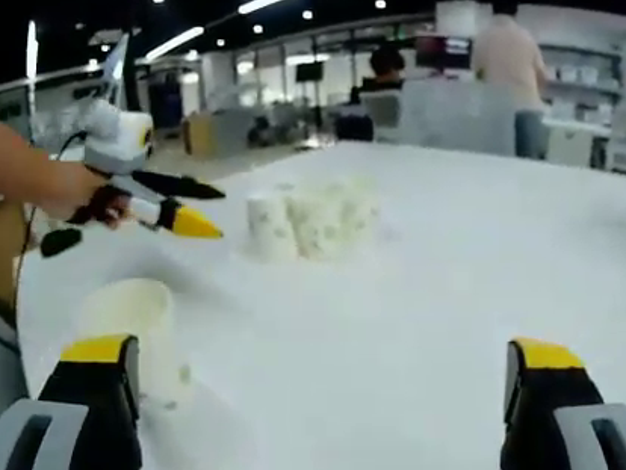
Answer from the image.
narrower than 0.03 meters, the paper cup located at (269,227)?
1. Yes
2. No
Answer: 2
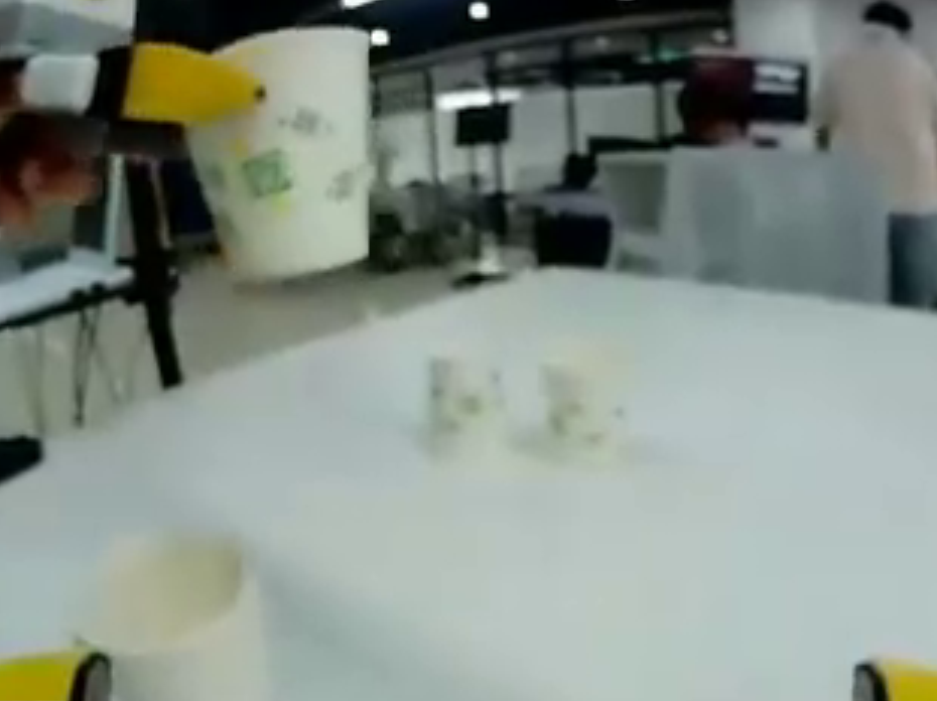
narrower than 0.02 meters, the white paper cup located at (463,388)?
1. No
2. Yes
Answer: 1
